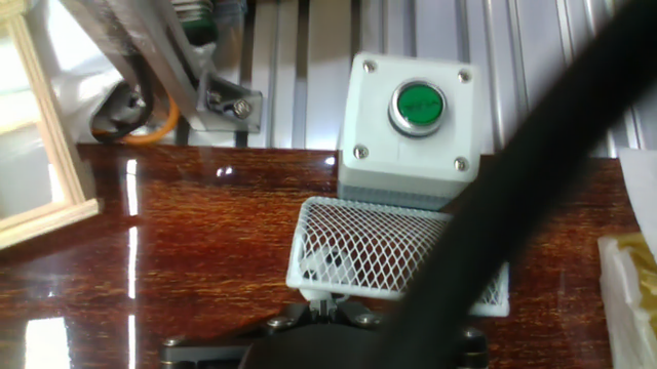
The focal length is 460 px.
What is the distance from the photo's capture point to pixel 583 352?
28.9 centimetres

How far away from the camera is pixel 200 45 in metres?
0.307

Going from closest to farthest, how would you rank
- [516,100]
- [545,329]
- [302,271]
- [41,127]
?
1. [302,271]
2. [41,127]
3. [545,329]
4. [516,100]

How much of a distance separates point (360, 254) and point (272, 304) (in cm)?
7.7

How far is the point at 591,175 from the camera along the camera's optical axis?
1.052 ft

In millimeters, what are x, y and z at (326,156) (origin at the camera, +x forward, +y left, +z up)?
(317, 3, 16)

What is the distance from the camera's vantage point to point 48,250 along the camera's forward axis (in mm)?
290

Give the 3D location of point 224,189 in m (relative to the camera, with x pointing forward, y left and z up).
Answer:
(0.307, 0.071, -0.006)

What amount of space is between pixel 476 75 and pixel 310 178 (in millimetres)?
123

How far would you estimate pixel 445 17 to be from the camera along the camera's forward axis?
35.4 cm

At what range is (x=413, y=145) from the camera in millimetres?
242

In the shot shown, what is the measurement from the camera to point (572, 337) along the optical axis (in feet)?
0.955

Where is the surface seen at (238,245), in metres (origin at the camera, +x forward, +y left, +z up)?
(0.297, 0.060, -0.042)

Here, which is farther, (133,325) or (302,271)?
(133,325)

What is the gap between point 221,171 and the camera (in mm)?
310

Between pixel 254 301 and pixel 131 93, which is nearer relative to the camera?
pixel 254 301

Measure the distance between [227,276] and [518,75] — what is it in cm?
25.1

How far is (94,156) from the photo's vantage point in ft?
1.011

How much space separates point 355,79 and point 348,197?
7.9 centimetres

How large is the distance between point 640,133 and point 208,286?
31.8 cm

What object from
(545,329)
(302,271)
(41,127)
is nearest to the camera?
(302,271)

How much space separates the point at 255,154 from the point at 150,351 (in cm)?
13.7

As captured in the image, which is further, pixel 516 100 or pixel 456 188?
pixel 516 100
